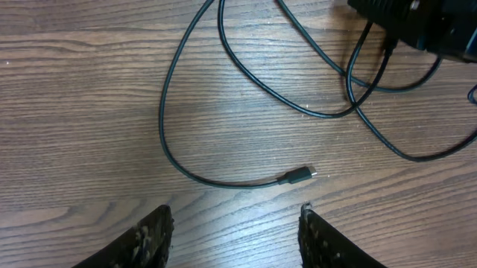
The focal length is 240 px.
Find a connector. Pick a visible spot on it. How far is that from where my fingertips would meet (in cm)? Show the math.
Where the fingertips would meet: pixel (236, 220), depth: about 9.5 cm
Connector: pixel (303, 173), depth: about 25.4 cm
Forward = object depth - fingertip depth = 25.4 - 9.5 = 15.9 cm
Right of the fingertips: about 6.9 cm
Down from the fingertips: about 0.7 cm
Total distance = sqrt(forward^2 + right^2 + down^2) = sqrt(15.9^2 + 6.9^2 + 0.7^2) = 17.3 cm
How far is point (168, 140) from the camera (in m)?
0.236
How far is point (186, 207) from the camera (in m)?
0.251
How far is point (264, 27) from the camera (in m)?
0.225
